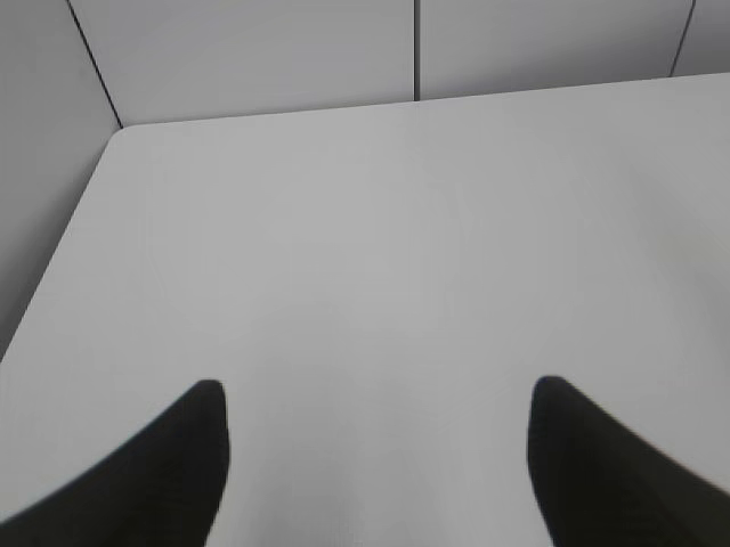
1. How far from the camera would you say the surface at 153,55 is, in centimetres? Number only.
58.4
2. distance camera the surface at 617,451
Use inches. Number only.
3.4
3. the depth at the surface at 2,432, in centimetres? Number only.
35.7
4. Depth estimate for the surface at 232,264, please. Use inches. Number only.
17.9
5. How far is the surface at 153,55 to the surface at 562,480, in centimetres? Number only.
60.2
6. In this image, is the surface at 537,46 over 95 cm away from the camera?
No.
